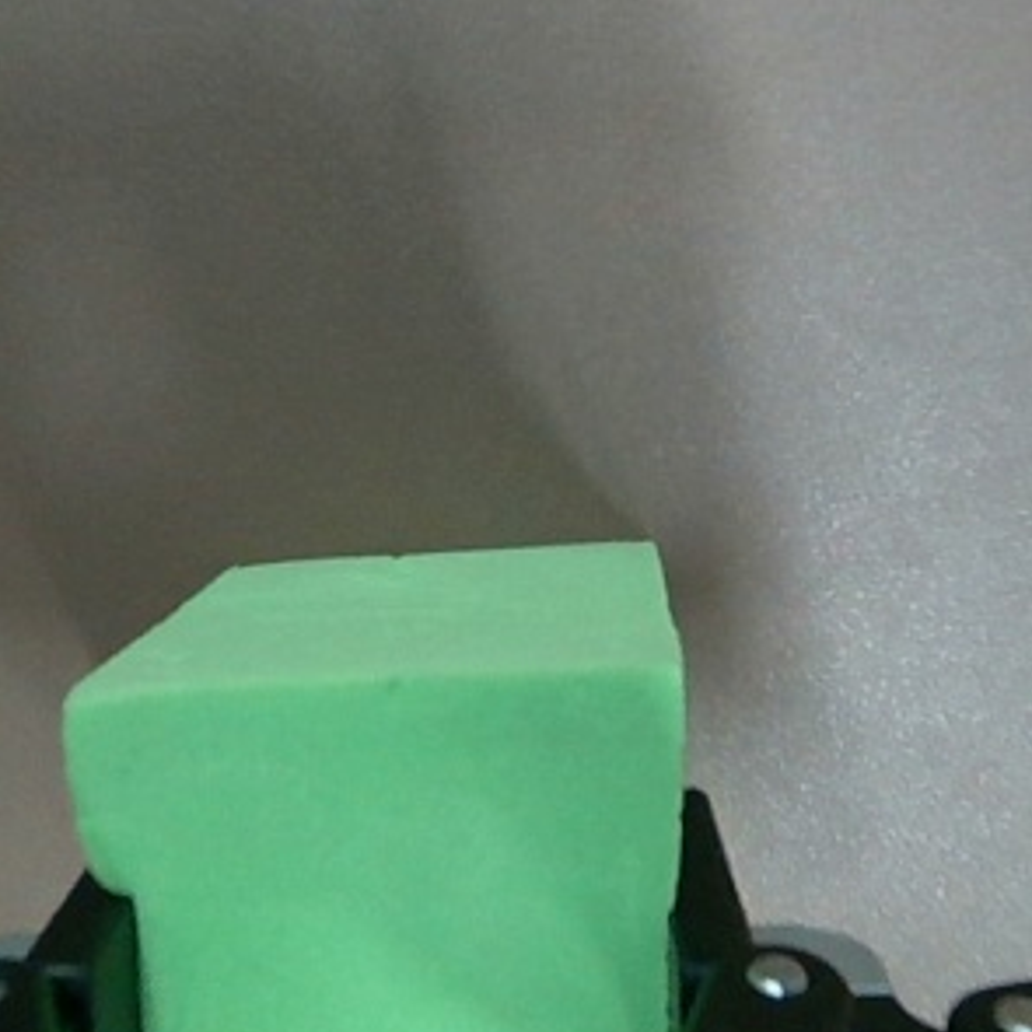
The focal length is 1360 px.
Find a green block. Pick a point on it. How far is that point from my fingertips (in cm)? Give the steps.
Where the fingertips would meet: pixel (419, 855), depth ≈ 16.4 cm
Green block: pixel (379, 785), depth ≈ 12.2 cm
Ahead = object depth - fingertip depth = 12.2 - 16.4 = -4.2 cm
Right of the fingertips ≈ -0.1 cm
Down from the fingertips ≈ -2.2 cm
Total distance = √(ahead² + right² + down²) = √((-4.2)² + (-0.1)² + (-2.2)²) = 4.7 cm
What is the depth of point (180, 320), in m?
0.183
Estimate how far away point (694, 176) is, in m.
0.178
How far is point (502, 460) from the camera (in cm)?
18.2
